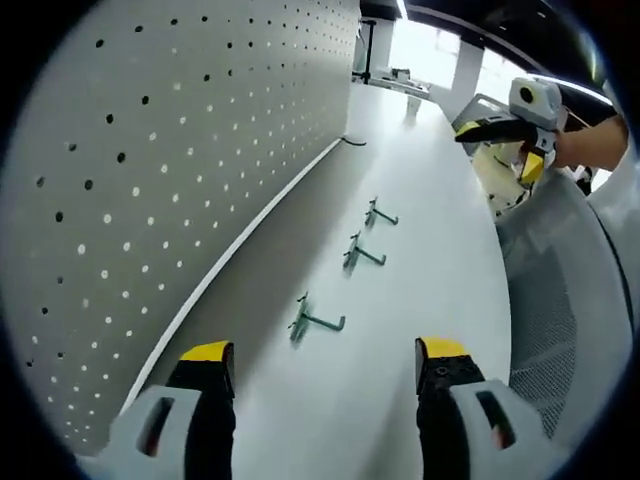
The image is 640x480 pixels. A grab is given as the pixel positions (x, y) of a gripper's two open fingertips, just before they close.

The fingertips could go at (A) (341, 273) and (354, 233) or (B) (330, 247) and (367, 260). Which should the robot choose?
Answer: B

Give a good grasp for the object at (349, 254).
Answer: [[335, 248], [362, 257]]

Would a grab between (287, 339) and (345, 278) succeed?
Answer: No

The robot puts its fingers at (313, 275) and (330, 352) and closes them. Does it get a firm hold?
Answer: No

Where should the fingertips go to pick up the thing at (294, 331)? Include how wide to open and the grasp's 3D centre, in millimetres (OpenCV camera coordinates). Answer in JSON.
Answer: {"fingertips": [[281, 315], [341, 315]], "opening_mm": 53, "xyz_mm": [-10, 63, 181]}

